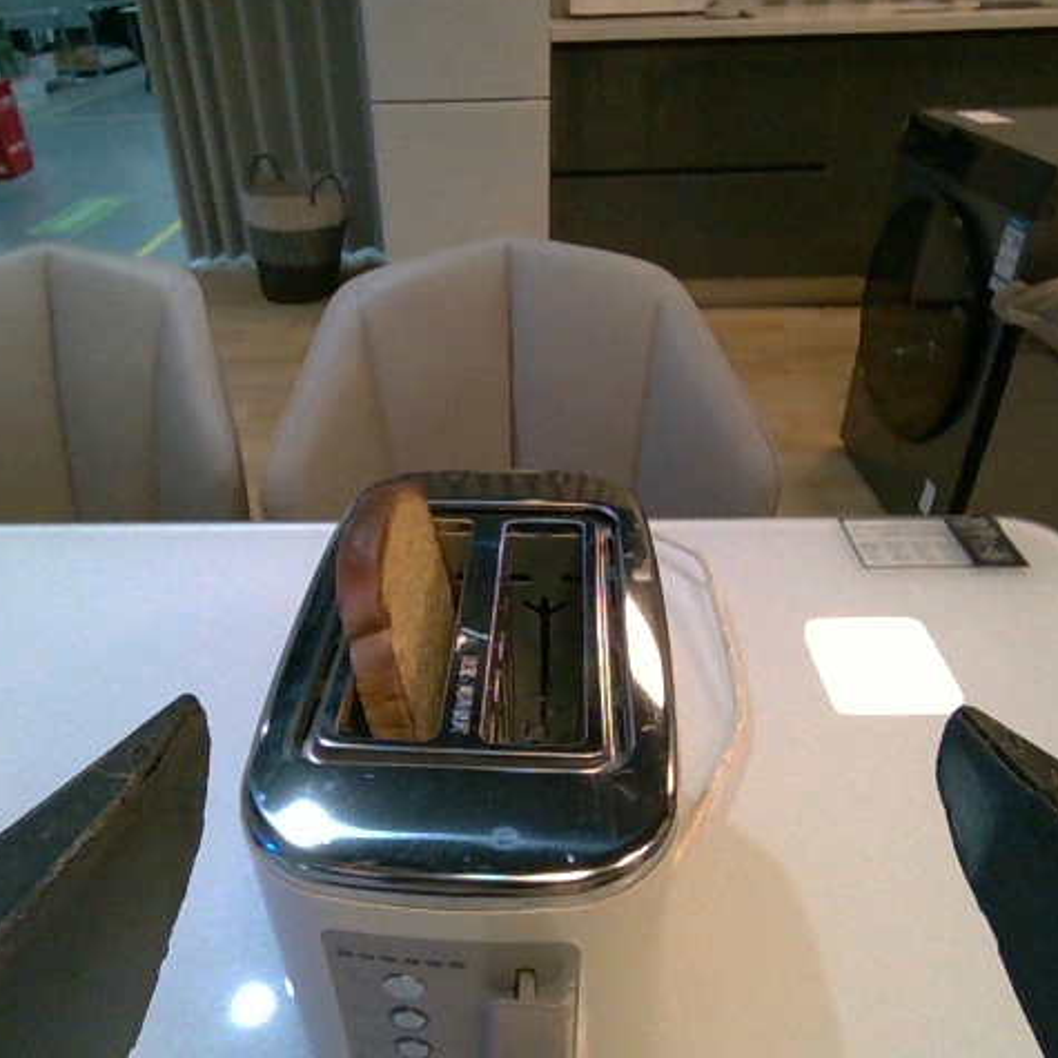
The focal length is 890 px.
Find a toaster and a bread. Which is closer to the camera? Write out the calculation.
Toaster: pixel (466, 880), depth ≈ 26.9 cm
Bread: pixel (393, 580), depth ≈ 35.2 cm
Depths: 26.9 < 35.2
Answer: toaster
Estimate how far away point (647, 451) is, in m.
0.916
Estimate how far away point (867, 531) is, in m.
0.760
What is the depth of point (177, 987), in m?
0.436
